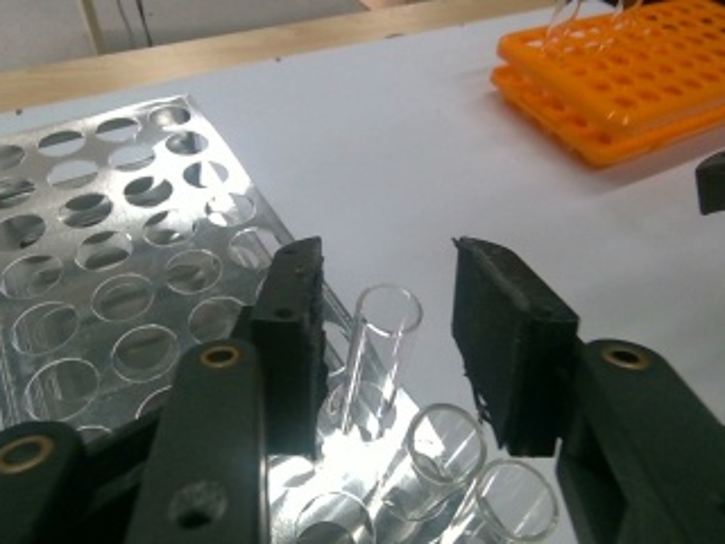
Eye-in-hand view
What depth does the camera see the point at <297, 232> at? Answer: 28.1 centimetres.
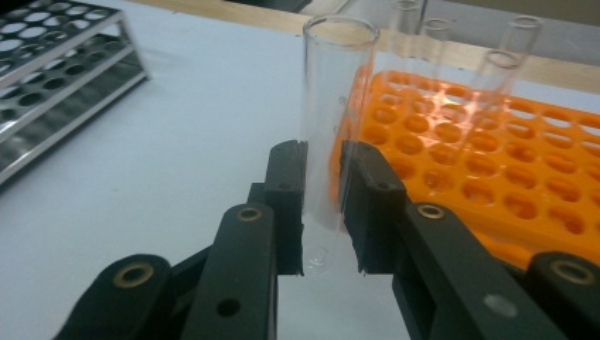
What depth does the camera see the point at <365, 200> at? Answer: 8.1 centimetres.
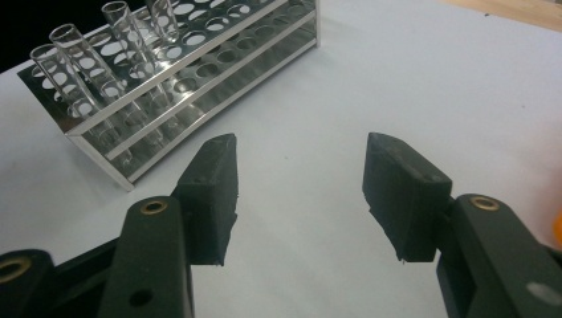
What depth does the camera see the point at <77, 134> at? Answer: 17.7 centimetres.
